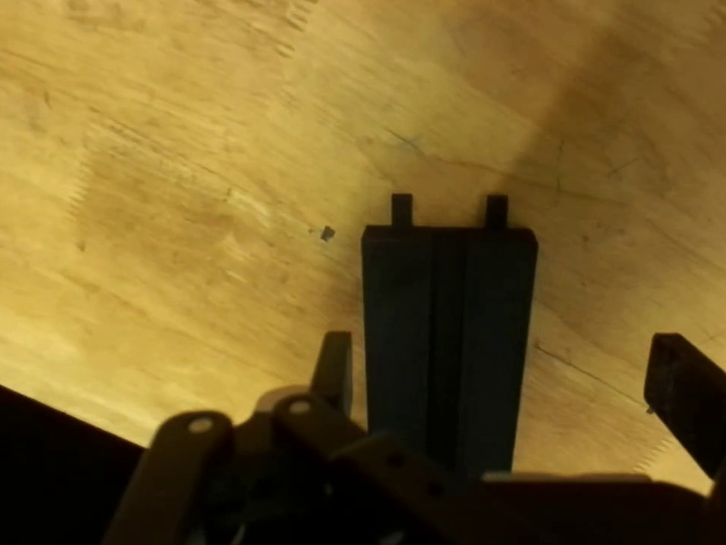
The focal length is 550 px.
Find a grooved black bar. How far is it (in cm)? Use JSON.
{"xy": [447, 341], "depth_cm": 21.5}
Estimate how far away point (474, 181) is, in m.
0.203
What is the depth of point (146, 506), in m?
0.085
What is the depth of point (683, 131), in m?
0.191
